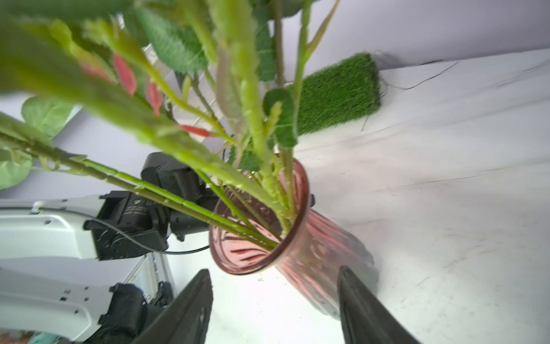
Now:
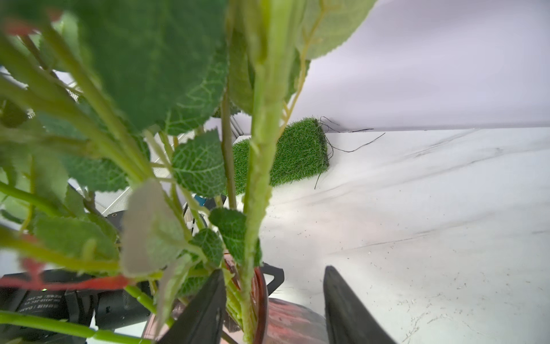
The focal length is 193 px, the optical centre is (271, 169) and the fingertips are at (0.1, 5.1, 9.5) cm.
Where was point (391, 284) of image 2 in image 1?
[440, 219]
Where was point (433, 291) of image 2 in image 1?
[492, 226]
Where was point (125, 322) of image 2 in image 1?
[191, 229]
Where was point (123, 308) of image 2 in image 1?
[188, 220]
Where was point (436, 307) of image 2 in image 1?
[492, 241]
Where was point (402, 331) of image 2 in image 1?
[445, 259]
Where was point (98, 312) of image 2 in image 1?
[171, 221]
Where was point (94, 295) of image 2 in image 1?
[167, 210]
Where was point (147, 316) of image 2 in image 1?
[206, 227]
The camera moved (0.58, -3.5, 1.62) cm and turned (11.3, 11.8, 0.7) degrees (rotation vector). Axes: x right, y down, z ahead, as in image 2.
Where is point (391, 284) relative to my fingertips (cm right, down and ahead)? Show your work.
Match in image 1: (440, 219)
Lens distortion: small, but non-square pixels can throw off triangulation
Estimated depth ≈ 26.6 cm
Right of the camera ≈ 16.6 cm
Down from the camera ≈ 14.9 cm
Offset = (right, down, depth) - fingertips = (16.6, 14.9, 26.6) - (0.1, 5.1, 9.5) = (16.5, 9.8, 17.1) cm
Is that point where the fingertips would close? no
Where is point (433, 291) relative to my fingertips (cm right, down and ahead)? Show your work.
Match in image 1: (492, 226)
Lens distortion: small, but non-square pixels can throw off triangulation
Estimated depth ≈ 24.3 cm
Right of the camera ≈ 20.5 cm
Down from the camera ≈ 14.4 cm
Offset = (right, down, depth) - fingertips = (20.5, 14.4, 24.3) - (0.1, 5.1, 9.5) = (20.4, 9.3, 14.8) cm
Is that point where the fingertips would close? no
